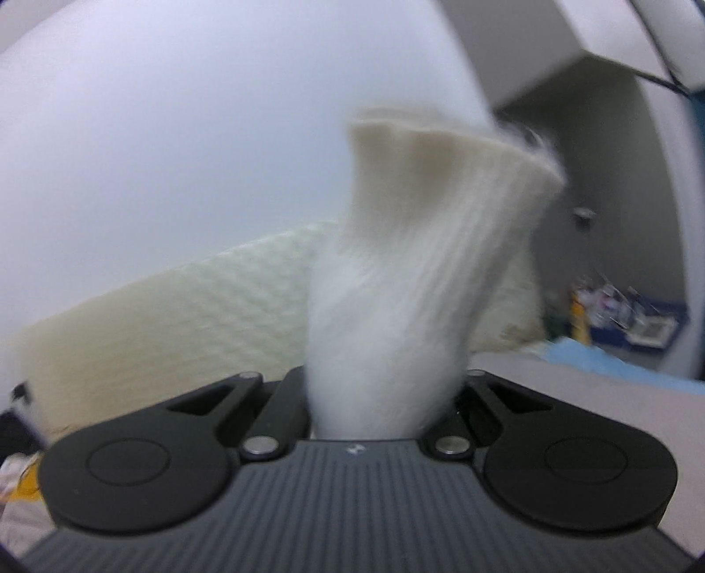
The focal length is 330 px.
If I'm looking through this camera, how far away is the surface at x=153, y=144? About 83.5cm.
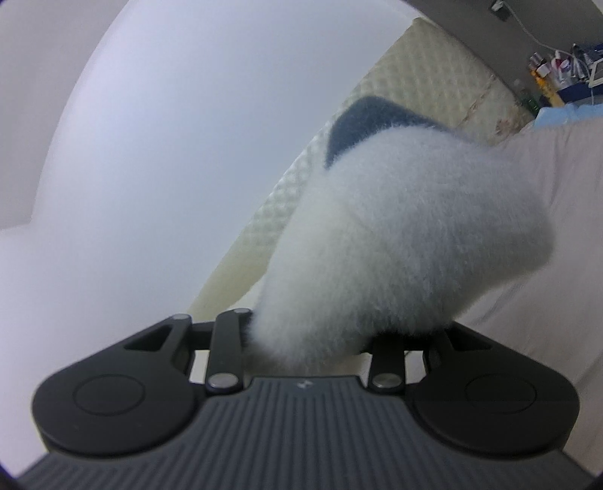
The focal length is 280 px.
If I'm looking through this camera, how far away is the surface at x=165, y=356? About 6.2cm.
